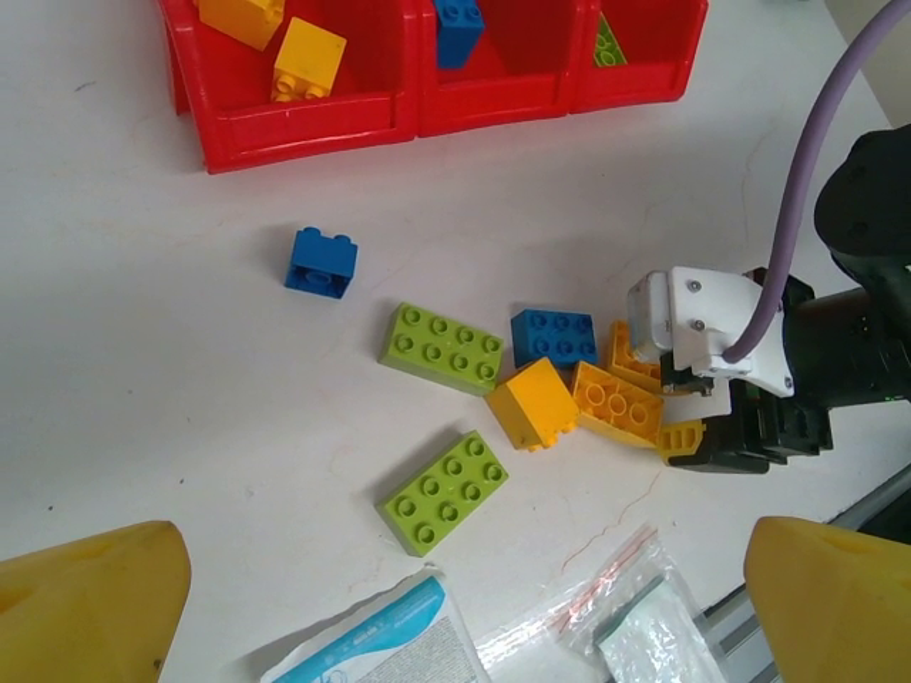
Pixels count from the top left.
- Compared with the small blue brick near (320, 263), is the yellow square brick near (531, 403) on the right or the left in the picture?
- right
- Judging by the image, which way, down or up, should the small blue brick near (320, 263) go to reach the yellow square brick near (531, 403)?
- down
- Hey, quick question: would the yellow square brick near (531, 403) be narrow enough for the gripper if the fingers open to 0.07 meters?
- yes
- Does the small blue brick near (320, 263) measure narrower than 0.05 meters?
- yes
